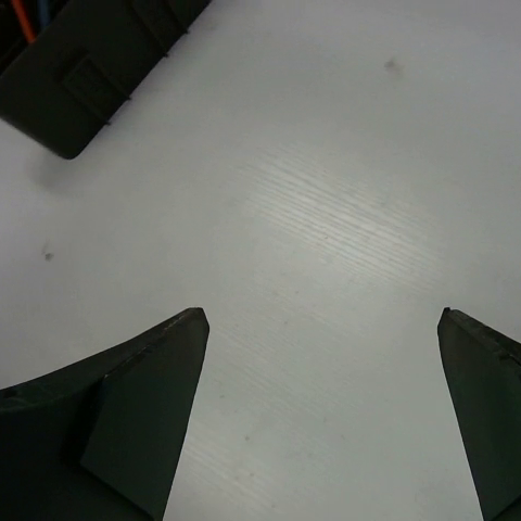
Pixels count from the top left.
[INFO] the caddy at (79, 65) distance (gripper tips): 34.6 cm.
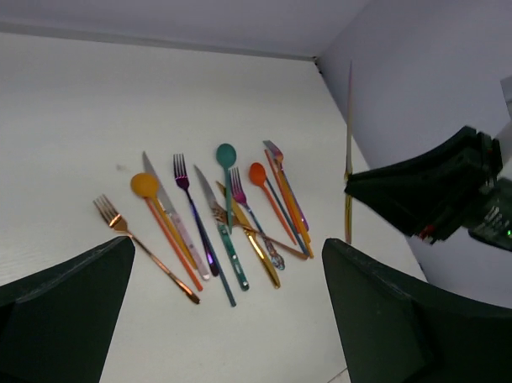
[INFO] the purple fork at (194, 217) distance (gripper tips): 39.8 cm.
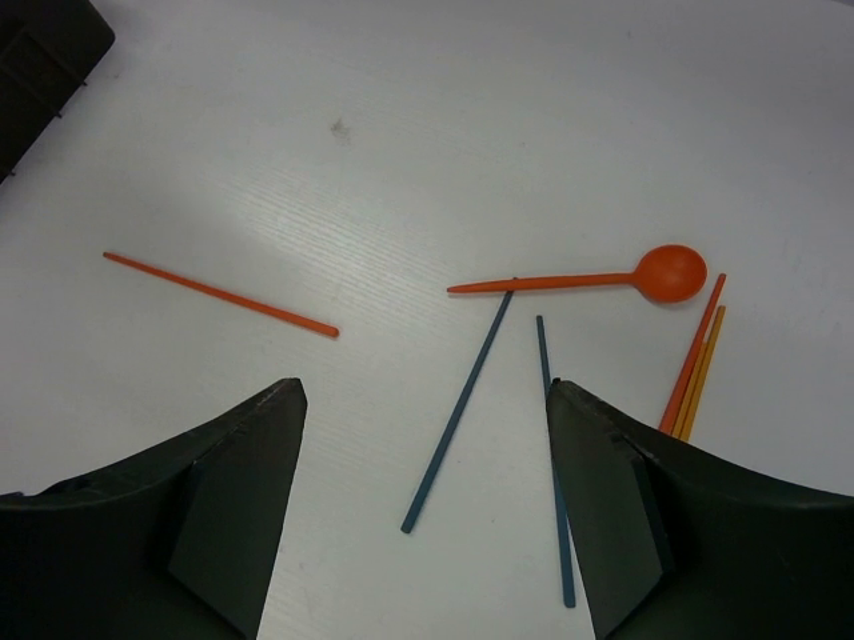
[INFO] the red-orange spoon at (589, 279) distance (gripper tips): 24.8 cm.
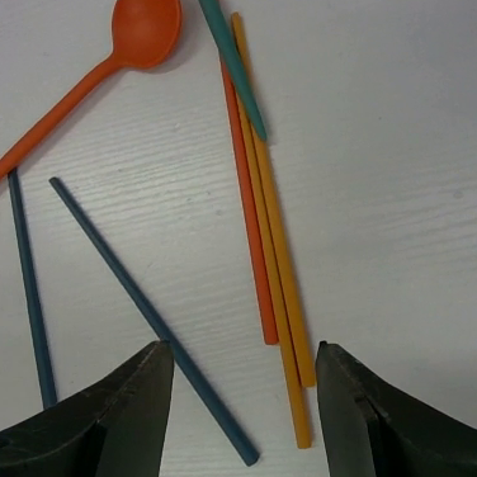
[INFO] the orange spoon at (147, 19) distance (gripper tips): 17.8 cm.
